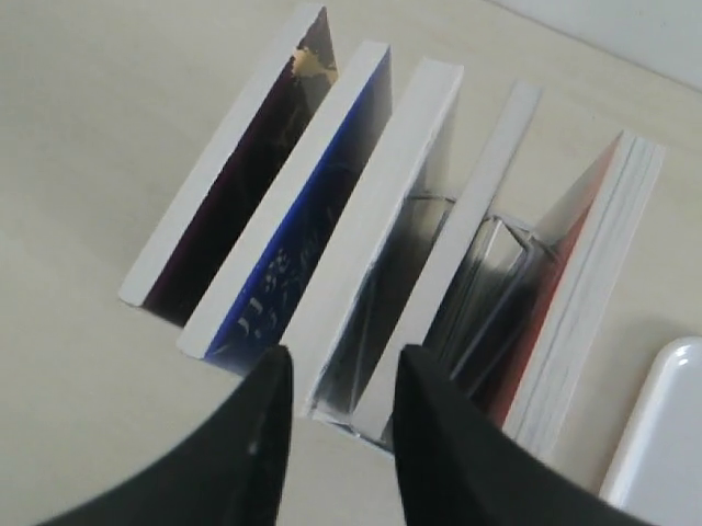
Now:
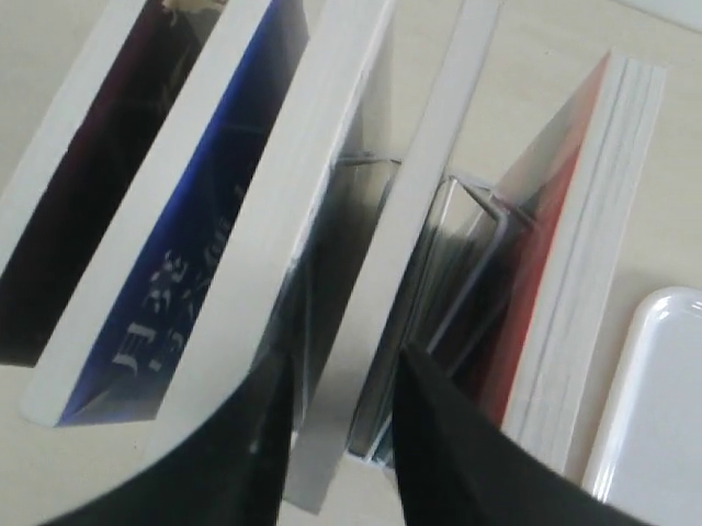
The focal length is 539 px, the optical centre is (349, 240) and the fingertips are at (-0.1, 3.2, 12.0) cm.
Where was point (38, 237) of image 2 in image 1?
[191, 238]
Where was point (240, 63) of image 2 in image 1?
[343, 121]
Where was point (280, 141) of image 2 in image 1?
[365, 187]
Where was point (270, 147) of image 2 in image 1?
[357, 189]
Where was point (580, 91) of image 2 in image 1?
[598, 160]
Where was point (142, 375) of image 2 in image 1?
[249, 337]
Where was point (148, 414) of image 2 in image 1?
[247, 372]
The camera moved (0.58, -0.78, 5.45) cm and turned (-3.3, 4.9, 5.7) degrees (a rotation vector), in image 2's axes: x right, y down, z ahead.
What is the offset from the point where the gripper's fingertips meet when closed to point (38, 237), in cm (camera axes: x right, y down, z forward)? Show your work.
In image 1: (191, 238)
Lens distortion: small
With the camera's turn undone = (191, 238) rotated by (3.3, -4.9, -5.7) degrees = (138, 225)
Disparity in x = 138 - 38 = 100 px
Pixels from centre = 138 - 349 = -211 px
Depth = (focal length * move right - pixels from centre * move ahead) / disparity = (539 * 0.58 - (-211) * 5.45) / 100 = (312.62 - (-1149.95)) / 100 = 1462.57 / 100 = 14.6 cm
Right of the camera = (x - centre x) * depth / focal length = (38 - 349) * 14.6 / 539 = -8.4 cm
Down from the camera = (y - centre y) * depth / focal length = (237 - 240) * 14.6 / 539 = -0.1 cm
Offset = (right, down, depth) - fingertips = (-8.4, -0.1, 14.6) - (-0.1, 3.2, 12.0) = (-8.3, -3.3, 2.6) cm
Between the fingers? no
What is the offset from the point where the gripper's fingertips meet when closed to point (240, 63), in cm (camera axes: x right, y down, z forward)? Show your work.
In image 1: (343, 121)
Lens distortion: small
With the camera's turn undone = (343, 121) rotated by (3.3, -4.9, -5.7) degrees = (283, 91)
Disparity in x = 283 - 240 = 43 px
Pixels from centre = 283 - 349 = -66 px
Depth = (focal length * move right - pixels from centre * move ahead) / disparity = (539 * 0.58 - (-66) * 5.45) / 43 = (312.62 - (-359.7)) / 43 = 672.32 / 43 = 15.6 cm
Right of the camera = (x - centre x) * depth / focal length = (240 - 349) * 15.6 / 539 = -3.2 cm
Down from the camera = (y - centre y) * depth / focal length = (63 - 240) * 15.6 / 539 = -5.1 cm
Offset = (right, down, depth) - fingertips = (-3.2, -5.1, 15.6) - (-0.1, 3.2, 12.0) = (-3.1, -8.3, 3.6) cm
Between the fingers? no
